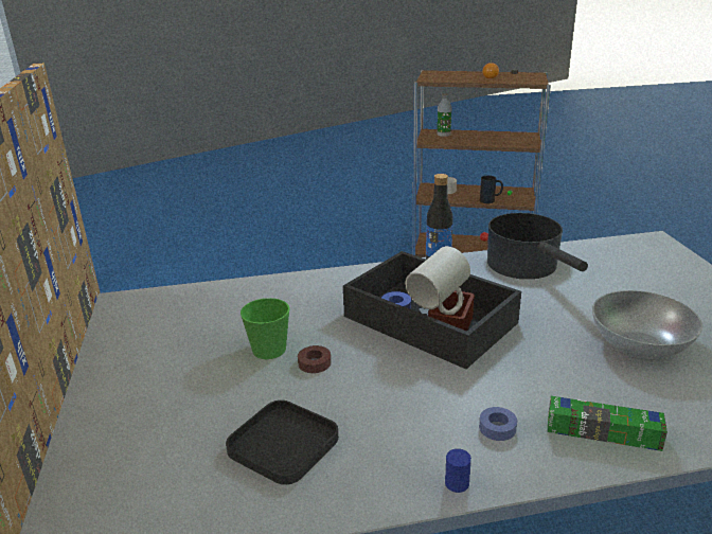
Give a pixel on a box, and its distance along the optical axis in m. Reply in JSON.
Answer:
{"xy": [607, 423], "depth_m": 1.004}

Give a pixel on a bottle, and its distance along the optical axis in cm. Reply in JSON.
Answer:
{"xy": [439, 218], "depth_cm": 146.6}

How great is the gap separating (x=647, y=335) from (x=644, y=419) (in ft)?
1.020

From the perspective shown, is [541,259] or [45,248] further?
[541,259]

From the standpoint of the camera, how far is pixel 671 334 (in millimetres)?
1253

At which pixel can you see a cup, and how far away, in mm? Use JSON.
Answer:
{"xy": [266, 334], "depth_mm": 1213}

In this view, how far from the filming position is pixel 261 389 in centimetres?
117.0

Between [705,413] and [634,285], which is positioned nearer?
[705,413]

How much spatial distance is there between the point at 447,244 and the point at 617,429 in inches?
24.14

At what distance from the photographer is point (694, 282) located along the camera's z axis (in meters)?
1.459

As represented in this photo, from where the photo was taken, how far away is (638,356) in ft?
3.881

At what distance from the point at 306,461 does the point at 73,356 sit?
0.543m

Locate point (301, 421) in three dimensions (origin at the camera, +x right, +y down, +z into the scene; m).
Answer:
(-0.090, 0.255, 1.087)

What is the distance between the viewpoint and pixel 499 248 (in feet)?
4.905

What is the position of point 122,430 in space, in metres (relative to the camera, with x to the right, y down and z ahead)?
(-0.382, 0.268, 1.087)

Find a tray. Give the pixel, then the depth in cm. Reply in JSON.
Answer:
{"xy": [282, 441], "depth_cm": 104.6}

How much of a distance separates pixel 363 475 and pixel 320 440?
0.101 metres

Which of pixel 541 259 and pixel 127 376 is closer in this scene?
pixel 127 376

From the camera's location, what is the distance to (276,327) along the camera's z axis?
1.212 meters

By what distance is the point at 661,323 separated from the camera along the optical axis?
1.277 meters

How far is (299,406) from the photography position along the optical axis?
3.602 ft
